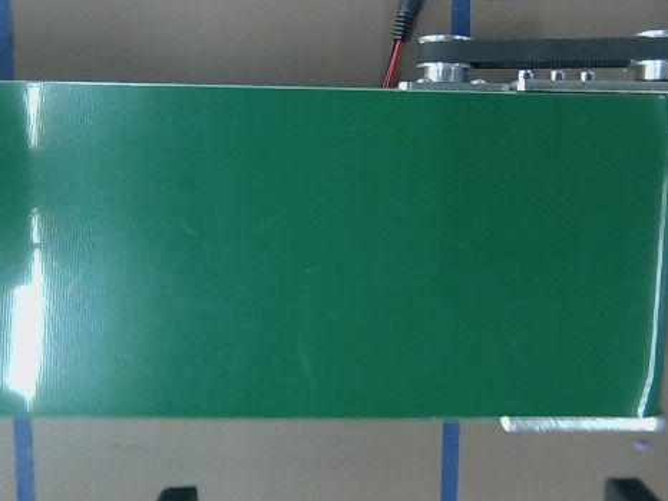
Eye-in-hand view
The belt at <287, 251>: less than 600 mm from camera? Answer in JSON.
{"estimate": true}
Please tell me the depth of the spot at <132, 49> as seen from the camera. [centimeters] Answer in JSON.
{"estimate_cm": 35.1}
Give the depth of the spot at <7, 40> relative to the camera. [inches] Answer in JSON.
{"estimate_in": 13.7}
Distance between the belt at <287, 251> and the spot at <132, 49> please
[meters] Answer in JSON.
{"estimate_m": 0.145}
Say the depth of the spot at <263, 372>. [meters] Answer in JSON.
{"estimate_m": 0.306}
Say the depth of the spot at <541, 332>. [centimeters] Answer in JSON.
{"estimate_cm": 30.8}
